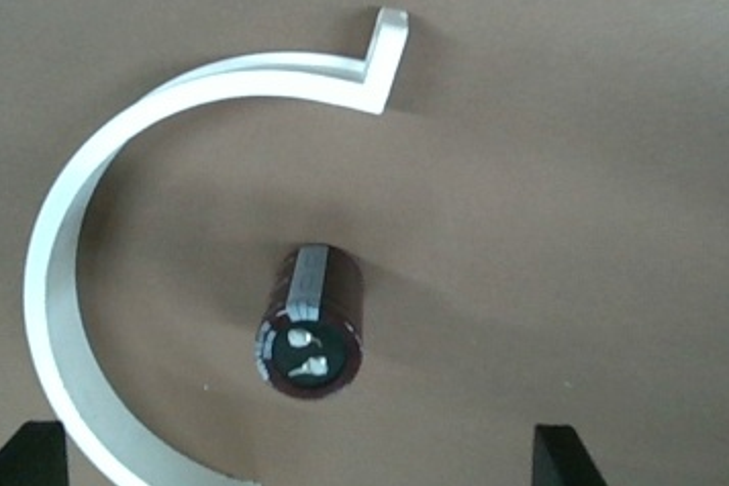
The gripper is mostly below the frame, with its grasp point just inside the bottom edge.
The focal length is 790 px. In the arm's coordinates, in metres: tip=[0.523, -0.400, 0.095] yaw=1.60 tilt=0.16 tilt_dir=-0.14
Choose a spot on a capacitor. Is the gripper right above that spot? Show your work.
Capacitor: at (313, 321)
Spot straight below the gripper: (316, 351)
Gap right in the image: about -0.001 m
Gap up in the image: about 0.009 m
Image right, in the arm's axes = (cos(yaw), sin(yaw)) = (cos(1.60), sin(1.60)) = (-0.029, 1.000)
Image up, in the arm's axes = (-sin(yaw), cos(yaw)) = (-1.000, -0.029)
Move = gap right * image right + gap up * image up = -0.001 * (-0.029, 1.000) + 0.009 * (-1.000, -0.029) = (-0.009, -0.001) m
Goal = tip + move = (0.523, -0.400) + (-0.009, -0.001) = (0.514, -0.401) m
Length of the move = sqrt((-0.009)^2 + (-0.001)^2) = 0.009 m
Lined up (within 0.02 m)? 0.009 < 0.02, so yes
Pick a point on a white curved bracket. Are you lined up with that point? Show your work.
White curved bracket: at (54, 293)
Spot straight below the gripper: (316, 351)
Gap right in the image: about -0.084 m
Gap up in the image: about 0.004 m
Image right, in the arm's axes = (cos(yaw), sin(yaw)) = (cos(1.60), sin(1.60)) = (-0.029, 1.000)
Image up, in the arm's axes = (-sin(yaw), cos(yaw)) = (-1.000, -0.029)
Move = gap right * image right + gap up * image up = -0.084 * (-0.029, 1.000) + 0.004 * (-1.000, -0.029) = (-0.002, -0.084) m
Goal = tip + move = (0.523, -0.400) + (-0.002, -0.084) = (0.521, -0.484) m
Length of the move = sqrt((-0.002)^2 + (-0.084)^2) = 0.084 m
Lined up (within 0.02 m)? 0.084 >= 0.02, so no
